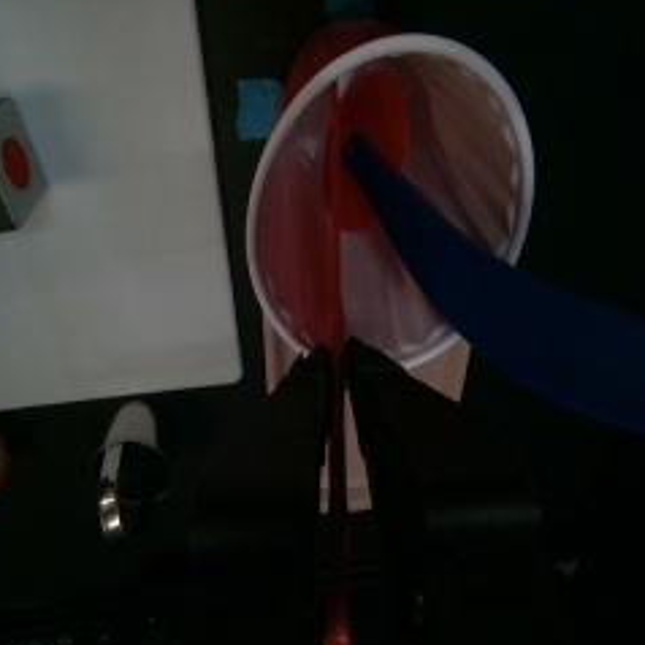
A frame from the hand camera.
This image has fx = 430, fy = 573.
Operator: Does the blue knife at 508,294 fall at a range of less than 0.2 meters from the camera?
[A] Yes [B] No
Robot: [A] Yes
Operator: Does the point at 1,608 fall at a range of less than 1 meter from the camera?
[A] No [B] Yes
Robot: [B] Yes
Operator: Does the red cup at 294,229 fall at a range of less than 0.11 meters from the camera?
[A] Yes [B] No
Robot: [B] No
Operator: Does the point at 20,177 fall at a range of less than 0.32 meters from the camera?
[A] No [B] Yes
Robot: [B] Yes
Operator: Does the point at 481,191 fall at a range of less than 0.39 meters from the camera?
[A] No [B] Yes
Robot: [B] Yes
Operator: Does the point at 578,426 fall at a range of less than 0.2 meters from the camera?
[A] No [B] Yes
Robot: [A] No
